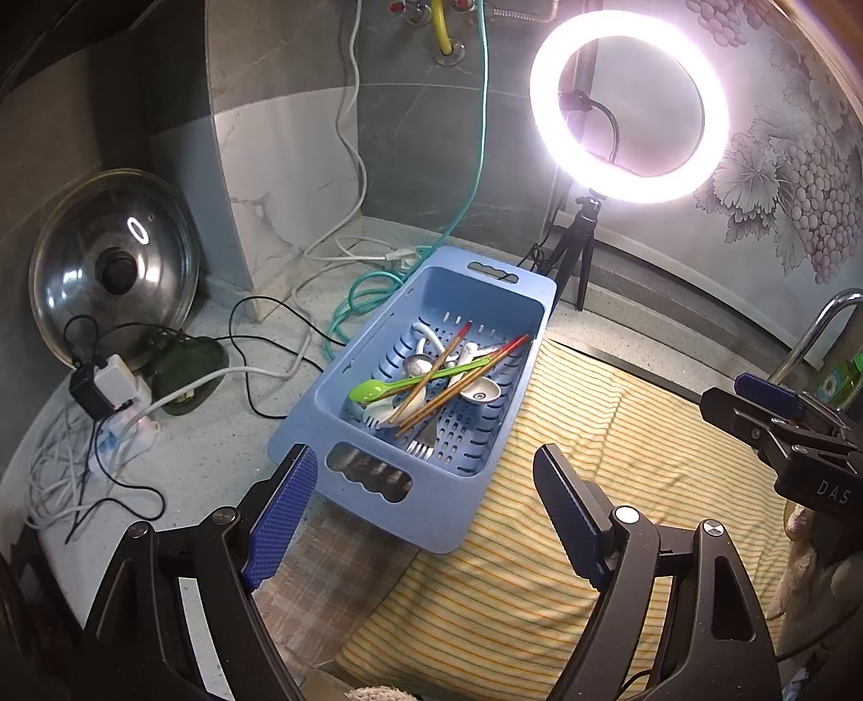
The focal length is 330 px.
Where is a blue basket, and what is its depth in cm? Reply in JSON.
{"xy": [426, 502], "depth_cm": 23.4}
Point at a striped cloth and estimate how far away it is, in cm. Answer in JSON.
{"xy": [490, 619], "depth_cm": 20.4}
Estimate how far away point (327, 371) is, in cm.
30.9
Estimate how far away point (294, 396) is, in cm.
38.6
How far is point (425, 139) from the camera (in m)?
0.46
